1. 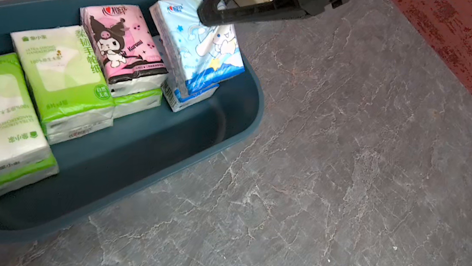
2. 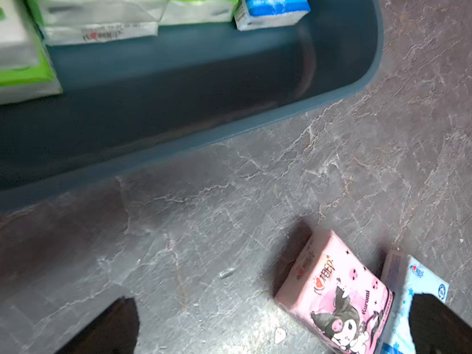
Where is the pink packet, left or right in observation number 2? right
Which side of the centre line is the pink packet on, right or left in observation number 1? left
